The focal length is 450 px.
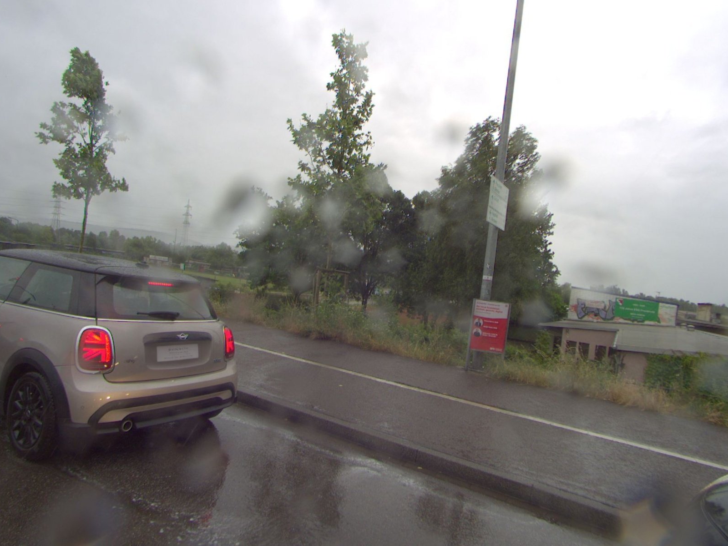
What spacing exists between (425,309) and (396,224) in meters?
7.71

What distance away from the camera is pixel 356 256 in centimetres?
4157

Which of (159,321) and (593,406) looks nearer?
(159,321)

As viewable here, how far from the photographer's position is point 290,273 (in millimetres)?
45388

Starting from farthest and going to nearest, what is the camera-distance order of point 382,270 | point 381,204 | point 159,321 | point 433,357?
point 382,270 > point 381,204 > point 433,357 > point 159,321

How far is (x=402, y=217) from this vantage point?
131ft

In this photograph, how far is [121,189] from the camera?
16.6 m

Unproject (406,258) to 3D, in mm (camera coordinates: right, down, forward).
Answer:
(3705, -1208, 39538)

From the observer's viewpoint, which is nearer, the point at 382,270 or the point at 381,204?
the point at 381,204

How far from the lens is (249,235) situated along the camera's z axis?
141ft

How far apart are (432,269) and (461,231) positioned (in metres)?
3.58

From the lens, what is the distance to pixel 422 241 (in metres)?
38.4

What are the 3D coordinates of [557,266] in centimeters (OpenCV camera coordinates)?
(2177, -72, 5112)

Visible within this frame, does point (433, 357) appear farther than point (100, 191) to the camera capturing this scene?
No

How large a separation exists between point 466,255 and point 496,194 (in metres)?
25.3

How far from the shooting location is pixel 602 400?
698cm

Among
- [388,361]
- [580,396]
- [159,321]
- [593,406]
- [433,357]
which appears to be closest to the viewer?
[159,321]

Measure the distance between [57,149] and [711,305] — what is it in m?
63.9

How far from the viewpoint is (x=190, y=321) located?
3733 millimetres

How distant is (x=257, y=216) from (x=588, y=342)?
30.4m

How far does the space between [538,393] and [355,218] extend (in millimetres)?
5864

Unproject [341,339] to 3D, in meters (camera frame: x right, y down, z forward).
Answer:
(-0.48, 1.36, 9.51)

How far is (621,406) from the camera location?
22.4 ft
